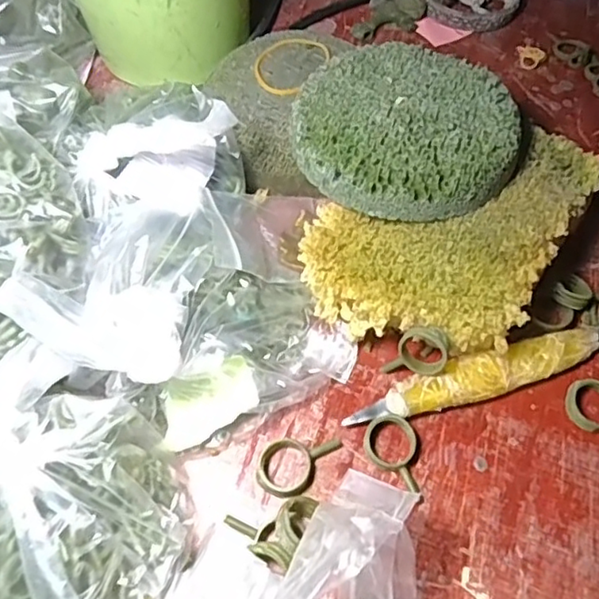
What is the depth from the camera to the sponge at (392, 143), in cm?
28.2
